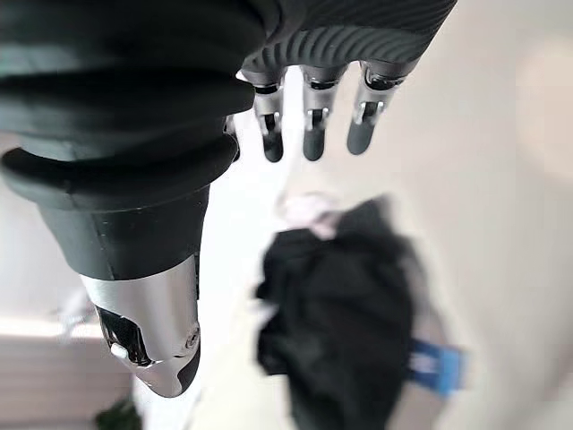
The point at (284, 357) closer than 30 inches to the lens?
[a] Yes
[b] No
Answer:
a
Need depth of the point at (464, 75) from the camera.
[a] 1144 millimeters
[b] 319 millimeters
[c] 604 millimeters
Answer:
b
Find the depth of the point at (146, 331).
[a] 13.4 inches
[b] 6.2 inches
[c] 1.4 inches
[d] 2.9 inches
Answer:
d
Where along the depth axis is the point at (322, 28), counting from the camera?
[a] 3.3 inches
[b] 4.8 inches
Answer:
a
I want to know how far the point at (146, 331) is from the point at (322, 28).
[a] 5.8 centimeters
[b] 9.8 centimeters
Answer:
b
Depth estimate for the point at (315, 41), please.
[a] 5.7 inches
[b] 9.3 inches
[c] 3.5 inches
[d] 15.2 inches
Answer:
c
